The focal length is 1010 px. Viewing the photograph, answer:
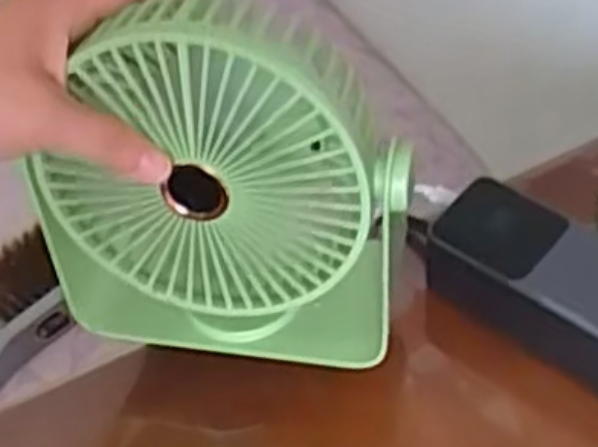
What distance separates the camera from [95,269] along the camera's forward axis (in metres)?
0.471

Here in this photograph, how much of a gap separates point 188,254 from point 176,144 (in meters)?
0.068

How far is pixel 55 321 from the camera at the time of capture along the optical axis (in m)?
0.877

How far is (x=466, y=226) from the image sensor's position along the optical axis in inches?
19.99

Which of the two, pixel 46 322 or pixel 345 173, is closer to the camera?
pixel 345 173

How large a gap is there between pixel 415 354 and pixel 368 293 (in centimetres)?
6.9

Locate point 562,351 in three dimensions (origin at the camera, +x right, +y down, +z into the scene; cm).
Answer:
(12.9, 6.3, 49.9)

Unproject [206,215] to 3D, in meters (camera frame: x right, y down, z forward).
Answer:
(-0.039, -0.003, 0.425)

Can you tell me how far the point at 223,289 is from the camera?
47.3 cm

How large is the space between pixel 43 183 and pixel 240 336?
0.398ft

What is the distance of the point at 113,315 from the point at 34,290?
41.7 cm

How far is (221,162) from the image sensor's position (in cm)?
41.3

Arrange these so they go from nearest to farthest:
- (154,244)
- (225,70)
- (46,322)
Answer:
(225,70)
(154,244)
(46,322)

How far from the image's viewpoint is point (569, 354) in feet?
1.640

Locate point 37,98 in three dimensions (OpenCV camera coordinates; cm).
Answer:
(-10.0, -4.8, 38.4)

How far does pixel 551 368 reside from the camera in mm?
502

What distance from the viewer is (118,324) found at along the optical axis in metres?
0.498

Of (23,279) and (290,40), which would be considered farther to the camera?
(23,279)

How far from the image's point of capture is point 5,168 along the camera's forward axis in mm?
987

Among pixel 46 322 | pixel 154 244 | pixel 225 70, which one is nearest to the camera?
pixel 225 70

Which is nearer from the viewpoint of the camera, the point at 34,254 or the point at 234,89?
the point at 234,89

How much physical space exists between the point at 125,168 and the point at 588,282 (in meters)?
0.225

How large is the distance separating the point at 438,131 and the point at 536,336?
0.530 metres
